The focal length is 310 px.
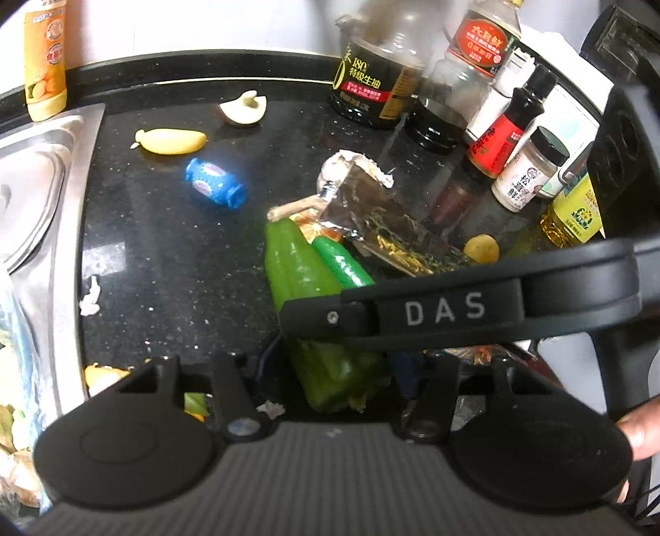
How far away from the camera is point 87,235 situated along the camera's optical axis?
169mm

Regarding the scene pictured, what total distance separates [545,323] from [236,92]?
1.270 feet

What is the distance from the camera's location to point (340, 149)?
31.3 cm

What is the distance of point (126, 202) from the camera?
0.640 ft

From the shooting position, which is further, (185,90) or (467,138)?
(467,138)

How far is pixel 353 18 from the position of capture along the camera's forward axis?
1.028 ft

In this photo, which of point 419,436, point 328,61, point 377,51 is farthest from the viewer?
point 328,61

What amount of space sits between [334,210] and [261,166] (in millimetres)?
100

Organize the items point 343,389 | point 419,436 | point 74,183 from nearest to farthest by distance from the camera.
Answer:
point 419,436, point 343,389, point 74,183

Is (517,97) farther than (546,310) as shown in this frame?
Yes

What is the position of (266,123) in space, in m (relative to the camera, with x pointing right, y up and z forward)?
(-0.071, 0.152, 0.302)

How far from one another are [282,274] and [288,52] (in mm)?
353

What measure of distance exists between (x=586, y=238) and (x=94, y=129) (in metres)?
0.626

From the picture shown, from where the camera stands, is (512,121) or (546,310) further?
(512,121)

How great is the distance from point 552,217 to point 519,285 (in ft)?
1.370

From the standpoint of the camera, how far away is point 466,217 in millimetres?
319

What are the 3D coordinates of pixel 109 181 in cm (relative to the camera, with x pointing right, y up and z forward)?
(-18.6, 6.9, 19.9)

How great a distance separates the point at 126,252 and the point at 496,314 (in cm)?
21.1

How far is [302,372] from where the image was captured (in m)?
0.145

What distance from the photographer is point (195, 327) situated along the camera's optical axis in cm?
16.6

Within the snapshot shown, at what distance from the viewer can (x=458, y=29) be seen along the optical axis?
0.264 m

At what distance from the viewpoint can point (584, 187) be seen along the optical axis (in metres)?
0.301

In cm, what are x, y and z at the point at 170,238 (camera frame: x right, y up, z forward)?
(-11.3, 1.8, 19.2)
